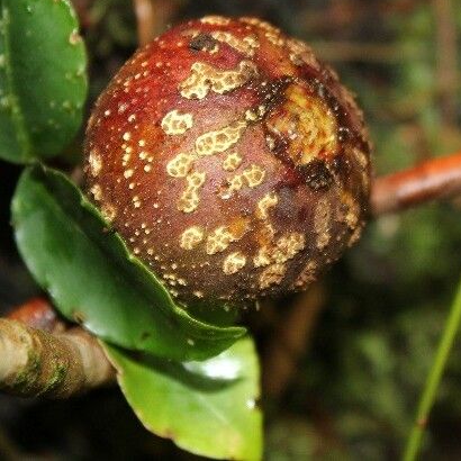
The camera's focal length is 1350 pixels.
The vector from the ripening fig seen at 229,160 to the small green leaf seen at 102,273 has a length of 0.013 meters.
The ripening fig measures 0.020 meters across.
